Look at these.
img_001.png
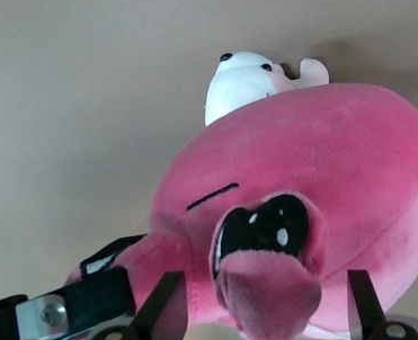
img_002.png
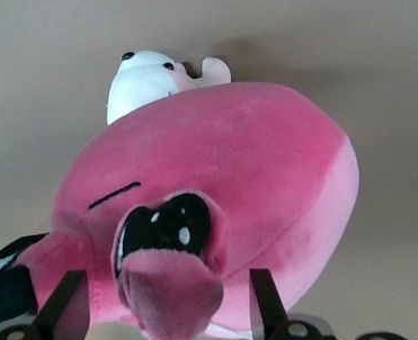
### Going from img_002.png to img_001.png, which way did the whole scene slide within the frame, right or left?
right

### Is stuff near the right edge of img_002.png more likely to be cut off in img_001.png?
yes

